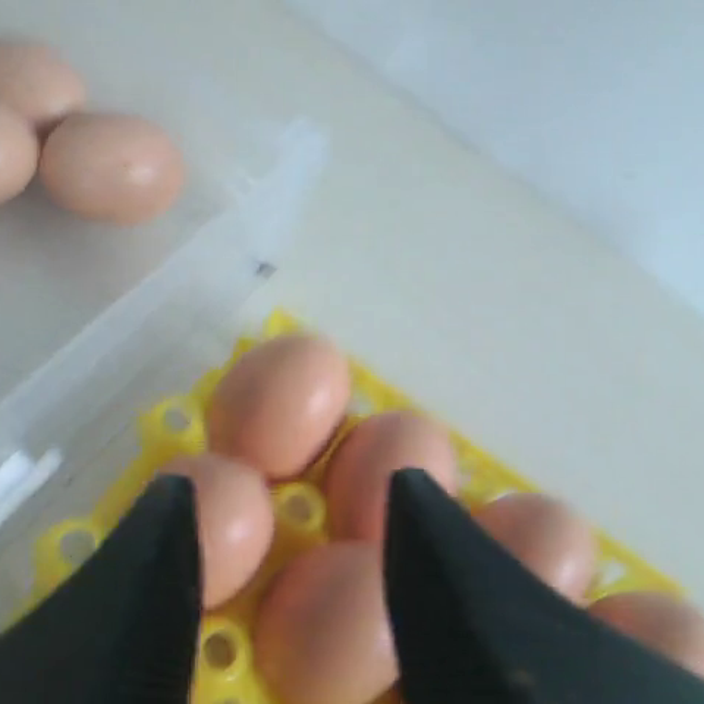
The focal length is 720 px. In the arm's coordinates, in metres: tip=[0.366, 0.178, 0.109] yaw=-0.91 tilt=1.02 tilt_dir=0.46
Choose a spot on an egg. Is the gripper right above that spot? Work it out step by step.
Egg: pixel (329, 624)
Going straight down, the gripper lands at: (137, 682)
Error right in the image ≈ 0.037 m
Error up in the image ≈ 0.004 m
Image right, in the arm's axes = (cos(yaw), sin(yaw)) = (cos(-0.91), sin(-0.91)) = (0.614, -0.790)
Image up, in the arm's axes = (-sin(yaw), cos(yaw)) = (0.790, 0.614)
Move = error right × image right + error up × image up = 0.037 × (0.614, -0.790) + 0.004 × (0.790, 0.614) = (0.026, -0.027) m
Goal = tip + move = (0.366, 0.178) + (0.026, -0.027) = (0.392, 0.151) m
Distance to move = √(0.026² + (-0.027)²) = 0.037 m
Lined up (within 0.02 m)? 0.037 ≥ 0.02, so no
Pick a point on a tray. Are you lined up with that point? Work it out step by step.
Tray: pixel (173, 426)
Going straight down, the gripper lands at: (137, 682)
Error right in the image ≈ -0.005 m, after correcting for the viewing angle (in raw pixels, the point is right of the landing spot)
Error up in the image ≈ 0.066 m
Image right, in the arm's axes = (cos(yaw), sin(yaw)) = (cos(-0.91), sin(-0.91)) = (0.614, -0.790)
Image up, in the arm's axes = (-sin(yaw), cos(yaw)) = (0.790, 0.614)
Move = error right × image right + error up × image up = -0.005 × (0.614, -0.790) + 0.066 × (0.790, 0.614) = (0.049, 0.044) m
Goal = tip + move = (0.366, 0.178) + (0.049, 0.044) = (0.415, 0.222) m
Distance to move = √(0.049² + 0.044²) = 0.066 m
Lined up (within 0.02 m)? 0.066 ≥ 0.02, so no
